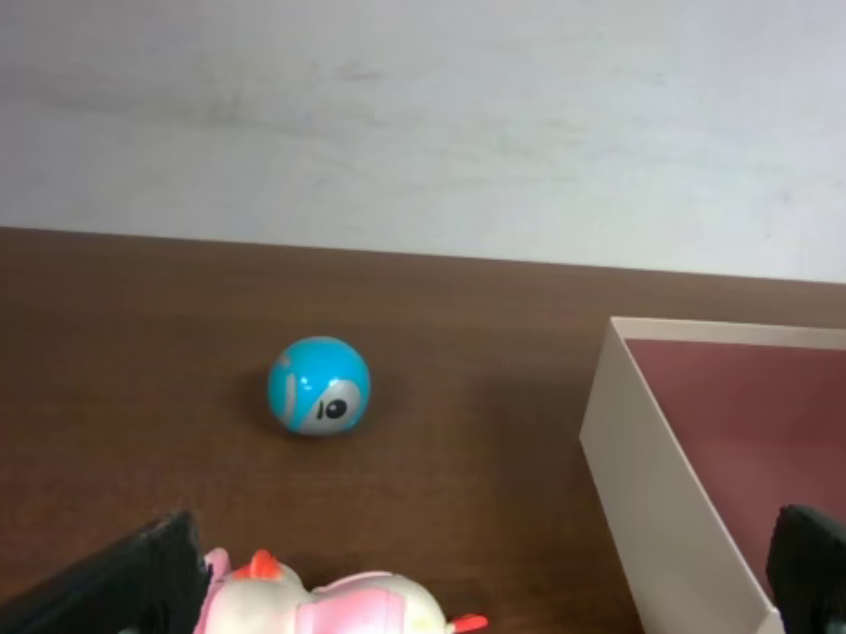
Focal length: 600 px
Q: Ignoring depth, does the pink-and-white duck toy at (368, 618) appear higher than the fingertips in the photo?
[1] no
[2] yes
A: [1] no
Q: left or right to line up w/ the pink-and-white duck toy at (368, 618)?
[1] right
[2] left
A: [2] left
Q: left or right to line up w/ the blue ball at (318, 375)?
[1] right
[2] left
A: [2] left
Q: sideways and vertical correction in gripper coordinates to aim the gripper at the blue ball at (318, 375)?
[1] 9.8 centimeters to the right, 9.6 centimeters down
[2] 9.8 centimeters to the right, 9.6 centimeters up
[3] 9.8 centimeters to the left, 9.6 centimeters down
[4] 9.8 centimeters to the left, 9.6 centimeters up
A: [3] 9.8 centimeters to the left, 9.6 centimeters down
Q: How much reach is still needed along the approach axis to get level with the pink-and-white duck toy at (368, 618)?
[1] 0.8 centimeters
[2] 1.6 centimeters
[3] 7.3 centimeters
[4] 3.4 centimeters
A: [3] 7.3 centimeters
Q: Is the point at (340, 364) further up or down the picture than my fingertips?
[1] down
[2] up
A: [2] up
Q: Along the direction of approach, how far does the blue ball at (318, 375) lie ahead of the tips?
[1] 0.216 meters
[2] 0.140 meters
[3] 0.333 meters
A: [1] 0.216 meters
